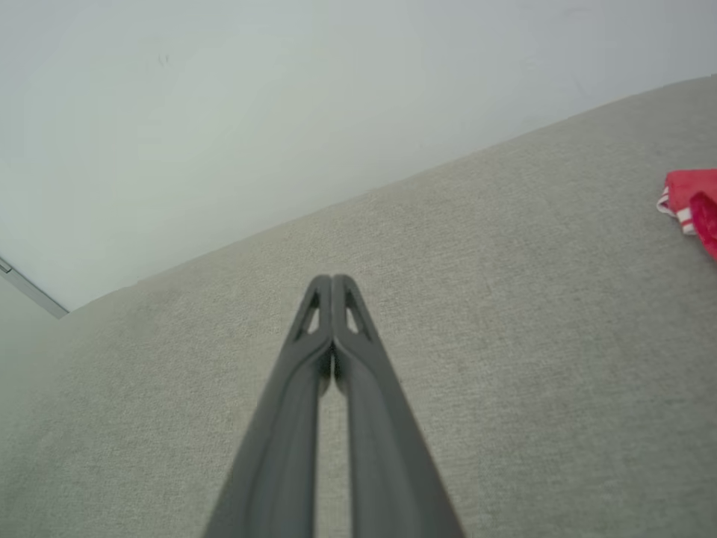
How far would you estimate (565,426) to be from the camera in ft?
0.618

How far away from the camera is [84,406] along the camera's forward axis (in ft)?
1.145

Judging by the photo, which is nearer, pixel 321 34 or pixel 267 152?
pixel 321 34

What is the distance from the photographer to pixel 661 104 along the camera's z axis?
370mm

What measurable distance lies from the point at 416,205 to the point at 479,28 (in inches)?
11.88

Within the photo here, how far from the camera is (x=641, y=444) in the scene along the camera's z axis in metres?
0.173

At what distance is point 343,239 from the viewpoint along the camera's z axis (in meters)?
0.393

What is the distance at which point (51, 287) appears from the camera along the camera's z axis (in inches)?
33.42

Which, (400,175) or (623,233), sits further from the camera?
(400,175)

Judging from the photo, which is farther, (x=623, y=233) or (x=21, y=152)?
(x=21, y=152)

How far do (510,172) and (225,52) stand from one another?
437 mm

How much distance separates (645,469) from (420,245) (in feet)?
0.689

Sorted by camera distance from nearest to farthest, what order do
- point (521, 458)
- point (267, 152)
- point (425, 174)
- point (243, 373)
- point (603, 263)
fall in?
point (521, 458)
point (603, 263)
point (243, 373)
point (425, 174)
point (267, 152)

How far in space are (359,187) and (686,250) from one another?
1.575ft

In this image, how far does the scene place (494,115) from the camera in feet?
1.873

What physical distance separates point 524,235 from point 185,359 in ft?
1.042

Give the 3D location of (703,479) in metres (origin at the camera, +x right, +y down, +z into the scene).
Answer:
(0.144, 0.088, 0.157)

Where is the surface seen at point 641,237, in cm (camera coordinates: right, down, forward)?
(18.5, -2.1, 24.9)

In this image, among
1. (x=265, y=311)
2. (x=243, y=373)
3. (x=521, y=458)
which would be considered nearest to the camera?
(x=521, y=458)

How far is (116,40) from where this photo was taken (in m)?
0.510

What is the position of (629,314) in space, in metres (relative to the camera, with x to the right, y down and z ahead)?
(0.153, 0.025, 0.216)

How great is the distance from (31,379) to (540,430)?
604mm

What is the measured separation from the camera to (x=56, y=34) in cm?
50.5
